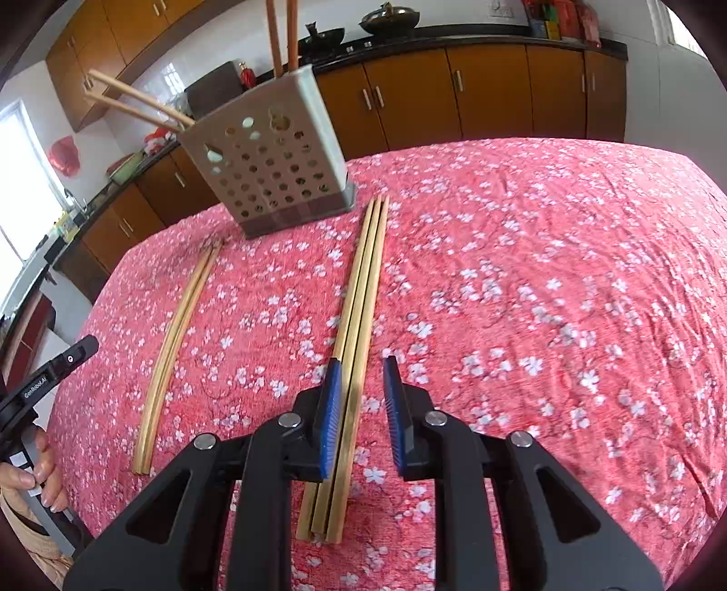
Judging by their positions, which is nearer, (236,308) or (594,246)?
(594,246)

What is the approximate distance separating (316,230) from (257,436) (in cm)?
21.3

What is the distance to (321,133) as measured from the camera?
0.200 meters

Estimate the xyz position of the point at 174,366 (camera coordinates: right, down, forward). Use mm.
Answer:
(-164, 62, 198)

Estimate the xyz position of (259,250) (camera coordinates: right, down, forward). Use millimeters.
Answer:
(-103, -45, 265)

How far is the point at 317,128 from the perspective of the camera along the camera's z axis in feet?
0.641

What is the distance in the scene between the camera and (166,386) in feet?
0.604

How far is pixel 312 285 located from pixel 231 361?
83 mm

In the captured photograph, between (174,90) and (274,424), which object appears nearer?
(274,424)

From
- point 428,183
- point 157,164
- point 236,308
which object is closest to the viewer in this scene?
point 236,308

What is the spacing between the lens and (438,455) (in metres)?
0.068

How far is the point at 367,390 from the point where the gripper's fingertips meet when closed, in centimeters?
2.1

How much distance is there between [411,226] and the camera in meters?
0.222

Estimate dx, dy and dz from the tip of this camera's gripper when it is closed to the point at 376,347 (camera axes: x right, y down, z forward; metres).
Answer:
(0.007, -0.007, 0.030)

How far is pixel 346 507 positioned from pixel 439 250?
17.3cm

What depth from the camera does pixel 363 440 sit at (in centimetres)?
12.7

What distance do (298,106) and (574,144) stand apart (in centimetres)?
34.8

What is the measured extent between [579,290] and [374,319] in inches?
5.35

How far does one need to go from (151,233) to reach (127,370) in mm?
1677

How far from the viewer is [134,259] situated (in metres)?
0.410

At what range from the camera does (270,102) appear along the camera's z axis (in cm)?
17.1

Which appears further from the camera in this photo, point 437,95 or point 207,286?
point 437,95

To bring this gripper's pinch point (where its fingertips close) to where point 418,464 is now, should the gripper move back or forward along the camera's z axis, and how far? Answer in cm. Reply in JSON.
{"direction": "back", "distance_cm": 6.3}

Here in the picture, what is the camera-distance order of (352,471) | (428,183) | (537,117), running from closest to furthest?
(352,471)
(428,183)
(537,117)

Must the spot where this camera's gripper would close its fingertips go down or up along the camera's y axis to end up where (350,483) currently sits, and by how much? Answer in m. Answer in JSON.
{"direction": "down", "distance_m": 0.055}

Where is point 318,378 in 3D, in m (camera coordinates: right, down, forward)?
(-0.026, 0.048, 0.158)

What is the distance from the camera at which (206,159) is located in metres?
0.207
